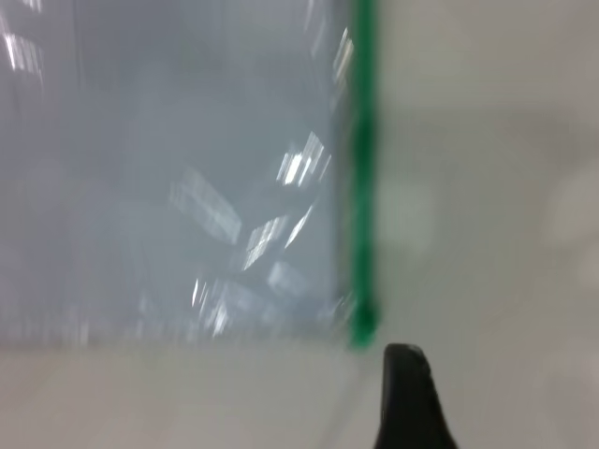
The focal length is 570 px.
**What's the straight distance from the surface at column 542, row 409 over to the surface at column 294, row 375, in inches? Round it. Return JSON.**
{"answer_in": 5}

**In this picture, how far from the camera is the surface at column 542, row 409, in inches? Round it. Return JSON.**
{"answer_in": 11}

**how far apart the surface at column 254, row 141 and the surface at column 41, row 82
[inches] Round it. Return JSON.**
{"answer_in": 4}

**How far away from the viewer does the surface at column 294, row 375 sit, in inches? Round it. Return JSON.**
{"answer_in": 11}

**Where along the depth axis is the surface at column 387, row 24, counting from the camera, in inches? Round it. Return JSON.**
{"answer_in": 10}

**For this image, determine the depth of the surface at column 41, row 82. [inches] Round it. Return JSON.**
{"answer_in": 10}

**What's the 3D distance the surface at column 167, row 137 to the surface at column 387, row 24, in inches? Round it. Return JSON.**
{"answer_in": 4}

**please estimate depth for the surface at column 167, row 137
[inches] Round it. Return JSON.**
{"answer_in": 10}

